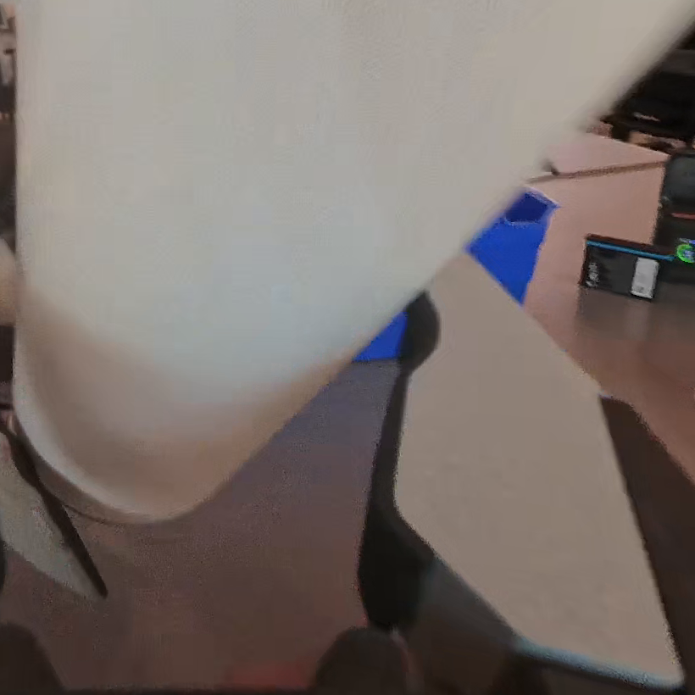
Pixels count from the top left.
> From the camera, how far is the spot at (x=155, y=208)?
approx. 3.1 inches
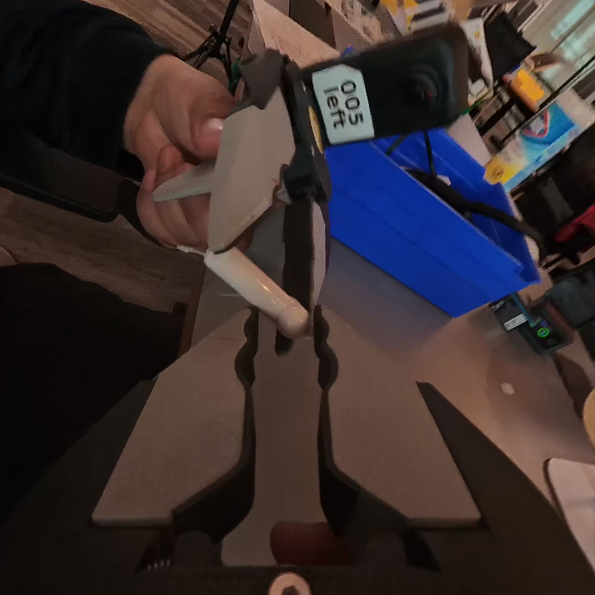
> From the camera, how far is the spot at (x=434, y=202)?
approx. 14.1 inches
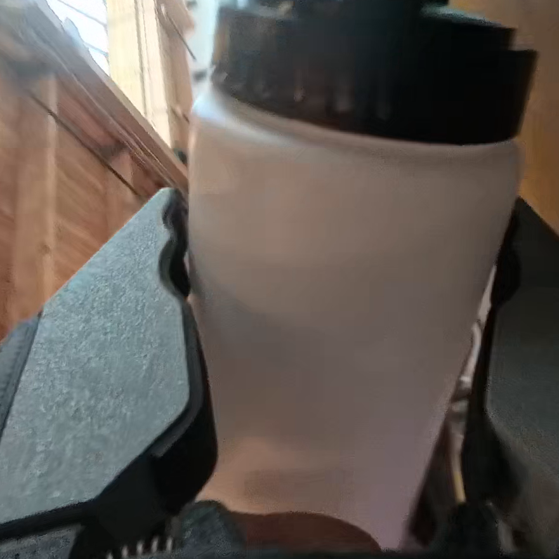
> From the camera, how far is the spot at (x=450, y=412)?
approx. 9.6 inches
